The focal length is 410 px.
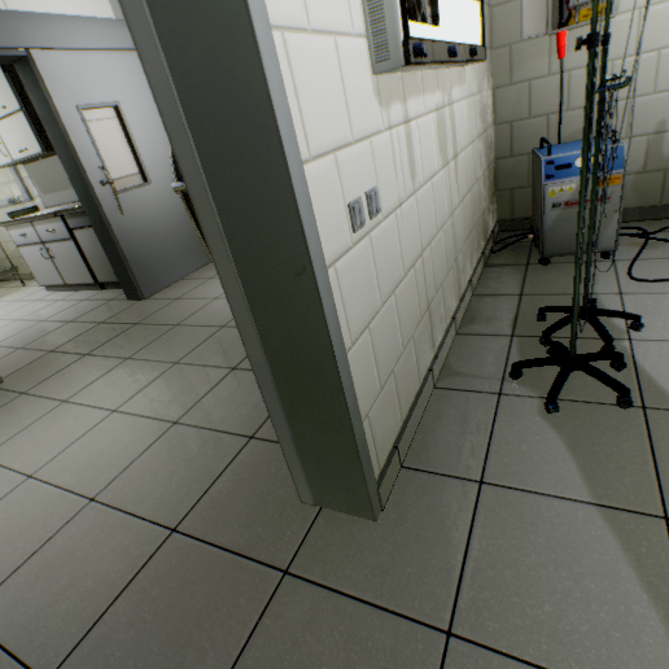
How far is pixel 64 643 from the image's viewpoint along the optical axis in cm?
122

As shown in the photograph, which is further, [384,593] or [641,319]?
[641,319]

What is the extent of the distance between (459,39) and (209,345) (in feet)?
7.26

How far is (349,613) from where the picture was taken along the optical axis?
1.13 meters

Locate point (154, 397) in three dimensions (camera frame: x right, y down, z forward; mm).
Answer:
(-1048, 368, 2399)

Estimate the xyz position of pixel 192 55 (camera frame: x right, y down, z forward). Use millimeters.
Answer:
(-283, -555, 831)

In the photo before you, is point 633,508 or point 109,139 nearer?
point 633,508

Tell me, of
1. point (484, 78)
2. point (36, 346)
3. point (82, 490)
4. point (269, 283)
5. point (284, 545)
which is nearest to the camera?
point (269, 283)

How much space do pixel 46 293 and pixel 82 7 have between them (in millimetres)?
3308

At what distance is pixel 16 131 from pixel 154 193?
1652 mm

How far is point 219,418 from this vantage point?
2.08 metres

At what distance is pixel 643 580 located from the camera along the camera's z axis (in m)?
1.06

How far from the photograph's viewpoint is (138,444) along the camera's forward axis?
2.03 metres

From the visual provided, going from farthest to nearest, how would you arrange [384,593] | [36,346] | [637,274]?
[36,346]
[637,274]
[384,593]

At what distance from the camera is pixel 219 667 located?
108 centimetres

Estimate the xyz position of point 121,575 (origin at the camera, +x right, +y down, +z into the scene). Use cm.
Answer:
(-73, 82, 139)

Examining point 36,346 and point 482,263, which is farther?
point 36,346

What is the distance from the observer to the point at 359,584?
3.92 ft

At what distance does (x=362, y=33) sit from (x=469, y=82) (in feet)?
5.28

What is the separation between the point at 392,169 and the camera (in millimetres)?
1416

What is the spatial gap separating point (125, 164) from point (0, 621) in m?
3.83

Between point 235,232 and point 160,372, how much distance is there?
6.37 ft

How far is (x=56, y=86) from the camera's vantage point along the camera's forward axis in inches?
132
